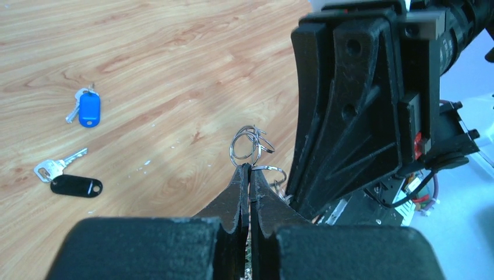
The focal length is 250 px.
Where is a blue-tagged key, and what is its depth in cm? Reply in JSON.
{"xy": [90, 101], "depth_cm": 31.6}
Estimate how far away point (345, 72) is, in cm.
12.8
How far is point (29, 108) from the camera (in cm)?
29.1
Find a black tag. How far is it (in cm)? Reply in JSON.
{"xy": [69, 185], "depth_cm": 26.8}
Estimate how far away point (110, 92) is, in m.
0.338
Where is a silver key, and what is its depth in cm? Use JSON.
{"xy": [48, 169], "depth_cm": 26.9}
